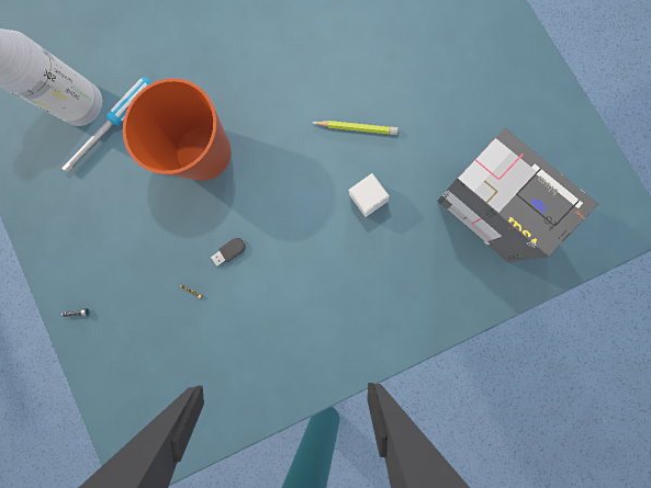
sensor-to-point at (x=208, y=298) distance	433 millimeters
the bolt seen at (x=81, y=313) depth estimate	437 millimeters
the pencil seen at (x=359, y=127) distance from viewpoint	426 millimeters
the screwdriver seen at (x=111, y=121) z-depth	449 millimeters
the USB stick seen at (x=228, y=251) depth value	428 millimeters
camera-to-cup seen at (x=176, y=131) distance	437 millimeters
real distance the USB stick seen at (x=228, y=251) to the cup seen at (x=176, y=131)	144 millimeters
